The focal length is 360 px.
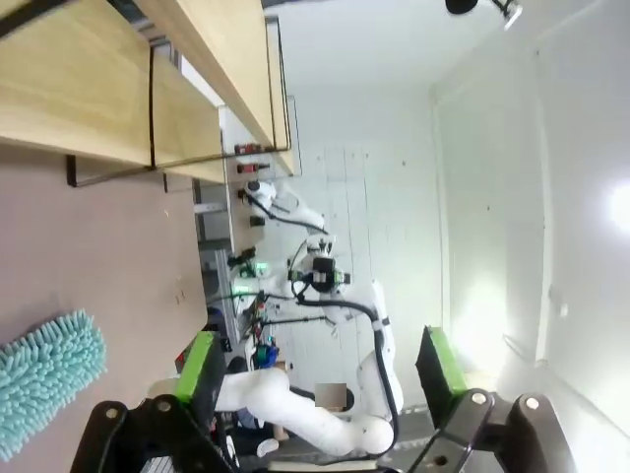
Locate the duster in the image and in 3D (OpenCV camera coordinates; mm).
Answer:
(44, 379), at (-320, 163, 313)

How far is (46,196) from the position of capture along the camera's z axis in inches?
16.18

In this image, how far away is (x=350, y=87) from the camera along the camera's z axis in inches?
140.04

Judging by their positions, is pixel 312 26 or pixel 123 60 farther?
pixel 312 26

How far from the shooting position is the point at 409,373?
400.2 centimetres

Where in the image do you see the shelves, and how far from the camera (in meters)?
(108,89), 0.344 meters

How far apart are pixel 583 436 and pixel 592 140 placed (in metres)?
1.688

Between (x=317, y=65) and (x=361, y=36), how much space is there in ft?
2.090

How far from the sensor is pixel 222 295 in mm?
2055

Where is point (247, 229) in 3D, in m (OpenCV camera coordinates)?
(-0.458, -0.087, 2.381)

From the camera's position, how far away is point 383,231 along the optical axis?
149.39 inches

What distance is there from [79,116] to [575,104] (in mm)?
2146

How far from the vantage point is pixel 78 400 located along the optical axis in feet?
1.386

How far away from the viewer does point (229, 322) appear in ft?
6.769

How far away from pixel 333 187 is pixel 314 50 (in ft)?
4.895

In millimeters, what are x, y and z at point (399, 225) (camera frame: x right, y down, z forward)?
(902, -182, 3786)

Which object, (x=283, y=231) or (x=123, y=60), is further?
(x=283, y=231)

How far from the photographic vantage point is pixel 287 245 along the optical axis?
3.498m

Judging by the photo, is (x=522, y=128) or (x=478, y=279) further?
(x=478, y=279)
